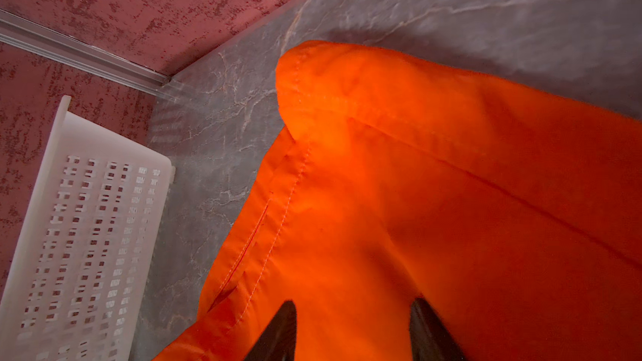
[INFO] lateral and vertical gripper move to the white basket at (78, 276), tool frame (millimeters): left by 265, down by 113
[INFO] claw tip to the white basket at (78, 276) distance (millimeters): 313
